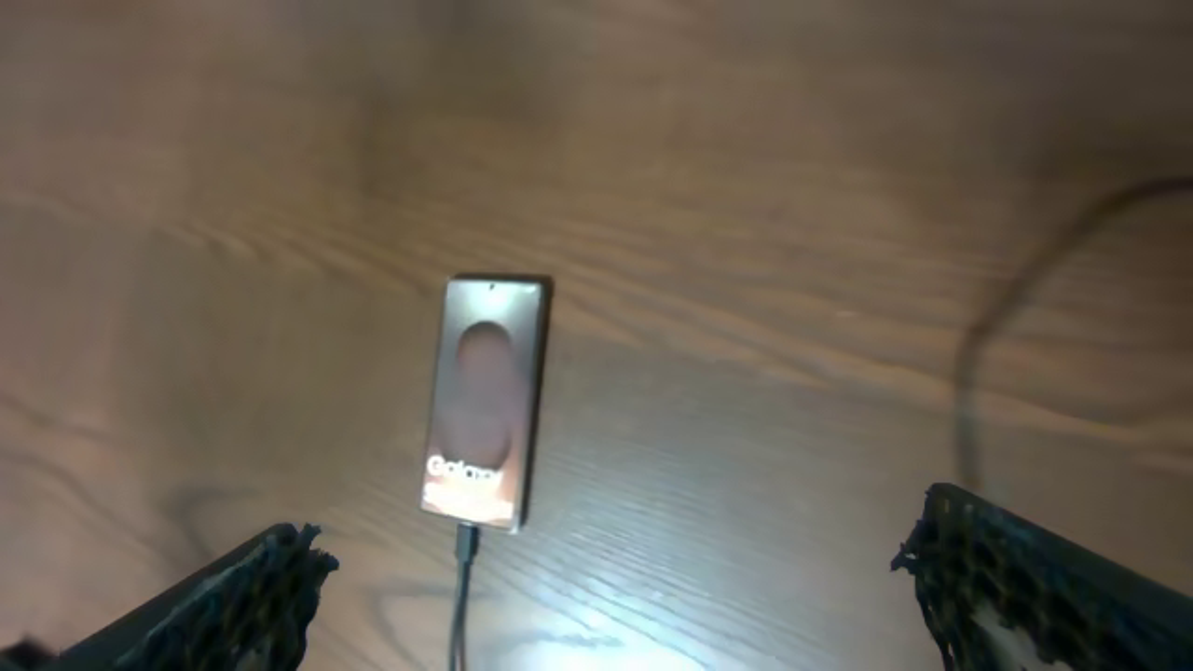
Looking through the camera, the phone near (494, 304) is about 41 centimetres away.
The estimated length of the phone near (494, 304) is 16 centimetres.
